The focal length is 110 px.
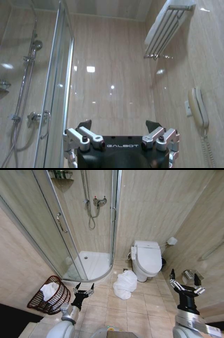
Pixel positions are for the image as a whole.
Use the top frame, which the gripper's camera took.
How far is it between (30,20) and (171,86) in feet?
6.397

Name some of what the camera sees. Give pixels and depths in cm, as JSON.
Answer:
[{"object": "towel rack", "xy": [168, 30], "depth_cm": 106.0}]

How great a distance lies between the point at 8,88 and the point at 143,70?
5.544 ft

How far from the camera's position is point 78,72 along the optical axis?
4.885 ft

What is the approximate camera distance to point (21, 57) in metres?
1.438

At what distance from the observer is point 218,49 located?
693 millimetres

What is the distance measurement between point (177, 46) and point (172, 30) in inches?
4.95

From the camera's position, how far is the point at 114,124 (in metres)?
1.380

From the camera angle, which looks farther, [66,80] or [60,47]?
[66,80]

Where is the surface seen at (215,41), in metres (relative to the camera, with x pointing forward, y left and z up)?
(0.711, -0.650, 0.211)

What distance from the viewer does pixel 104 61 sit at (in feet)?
5.199

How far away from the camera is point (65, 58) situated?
4.446 ft

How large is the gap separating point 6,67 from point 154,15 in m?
1.947

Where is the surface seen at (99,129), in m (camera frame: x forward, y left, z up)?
(1.339, 0.159, -0.383)

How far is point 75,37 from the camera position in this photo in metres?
1.631

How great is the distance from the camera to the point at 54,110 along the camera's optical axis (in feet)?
3.264

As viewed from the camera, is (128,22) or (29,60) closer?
(29,60)

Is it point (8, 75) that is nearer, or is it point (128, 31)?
point (8, 75)
